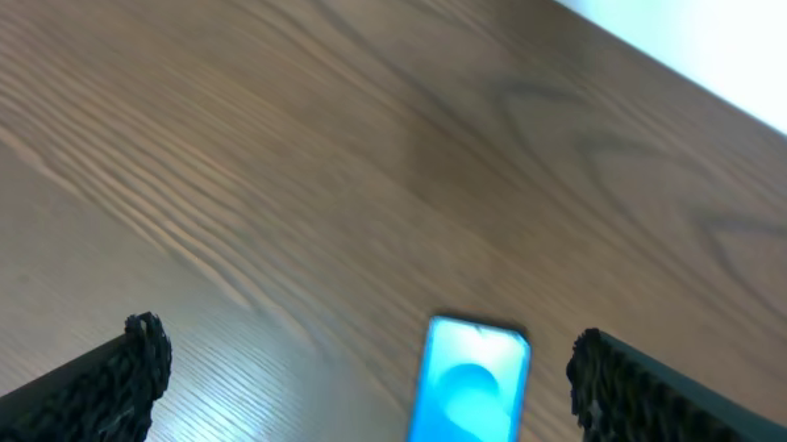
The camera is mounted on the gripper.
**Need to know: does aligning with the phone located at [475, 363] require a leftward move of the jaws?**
no

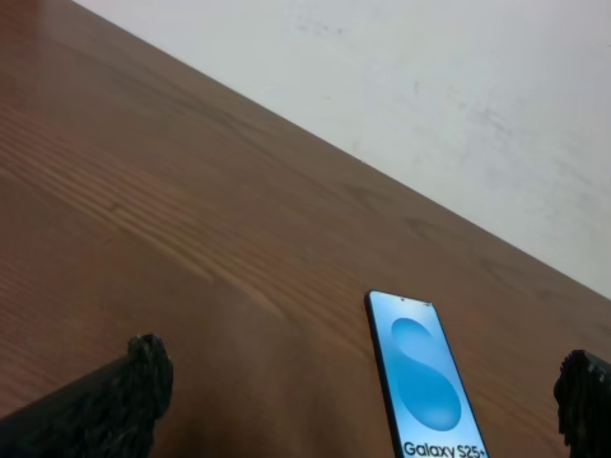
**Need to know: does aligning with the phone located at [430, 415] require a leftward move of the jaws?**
no

